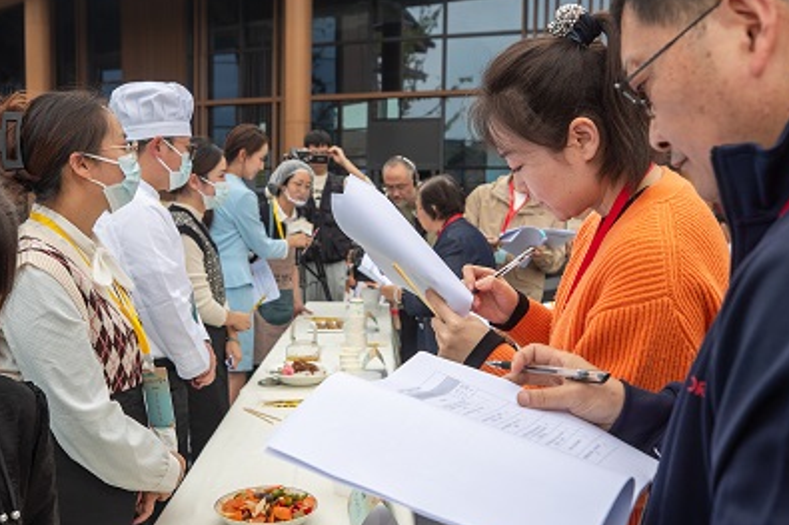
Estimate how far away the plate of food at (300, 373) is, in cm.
327.3
